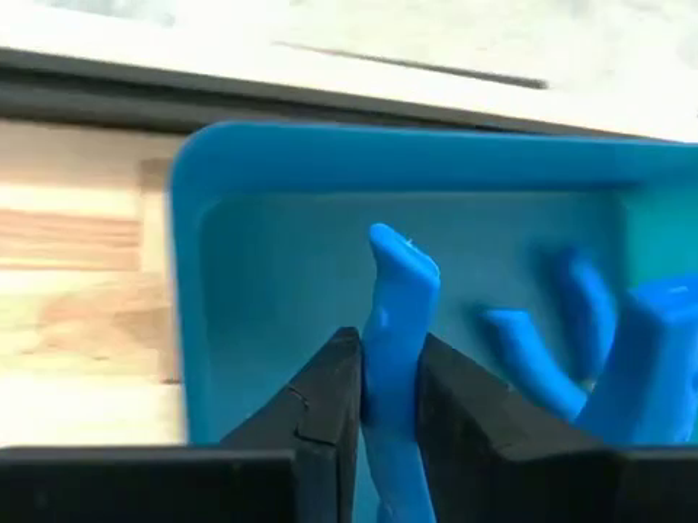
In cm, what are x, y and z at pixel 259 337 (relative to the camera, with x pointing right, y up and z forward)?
(-3.7, -3.1, 19.2)

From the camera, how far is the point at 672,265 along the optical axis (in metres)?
0.24

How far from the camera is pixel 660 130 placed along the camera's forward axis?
0.890 ft

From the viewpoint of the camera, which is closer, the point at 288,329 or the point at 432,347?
the point at 432,347

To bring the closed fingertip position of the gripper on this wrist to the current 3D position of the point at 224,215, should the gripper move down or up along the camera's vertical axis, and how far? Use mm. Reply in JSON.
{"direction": "up", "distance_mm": 38}

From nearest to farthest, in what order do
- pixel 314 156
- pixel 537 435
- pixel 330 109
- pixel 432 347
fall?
pixel 537 435, pixel 432 347, pixel 314 156, pixel 330 109

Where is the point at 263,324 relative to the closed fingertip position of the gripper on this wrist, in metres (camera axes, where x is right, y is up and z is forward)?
(-0.043, -0.006, 0.083)

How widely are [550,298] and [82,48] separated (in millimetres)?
233

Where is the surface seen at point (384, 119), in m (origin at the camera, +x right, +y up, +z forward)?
(0.015, 0.062, 0.206)

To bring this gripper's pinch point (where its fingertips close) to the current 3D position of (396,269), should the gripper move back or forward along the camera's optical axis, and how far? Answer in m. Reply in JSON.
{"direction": "back", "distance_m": 0.023}

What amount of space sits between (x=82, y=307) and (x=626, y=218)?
26.8cm

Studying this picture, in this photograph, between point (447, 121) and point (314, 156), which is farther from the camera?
point (447, 121)

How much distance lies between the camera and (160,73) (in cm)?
16.6

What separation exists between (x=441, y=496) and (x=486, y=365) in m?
0.16

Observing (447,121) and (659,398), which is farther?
(447,121)

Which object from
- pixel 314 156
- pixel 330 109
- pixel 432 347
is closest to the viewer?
pixel 432 347

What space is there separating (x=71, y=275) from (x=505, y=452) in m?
0.16

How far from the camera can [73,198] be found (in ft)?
0.55

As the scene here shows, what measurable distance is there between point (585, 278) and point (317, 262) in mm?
142

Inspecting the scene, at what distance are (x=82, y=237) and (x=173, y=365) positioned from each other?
0.190 feet

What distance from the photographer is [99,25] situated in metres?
0.17

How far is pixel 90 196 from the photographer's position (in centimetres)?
17.0

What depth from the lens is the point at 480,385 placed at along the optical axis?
0.250 feet

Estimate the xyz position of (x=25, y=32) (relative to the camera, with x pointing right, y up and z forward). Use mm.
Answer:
(-107, 76, 153)

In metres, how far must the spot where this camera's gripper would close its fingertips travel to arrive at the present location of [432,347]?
0.02

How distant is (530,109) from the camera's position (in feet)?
0.77

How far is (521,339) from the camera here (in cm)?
22.6
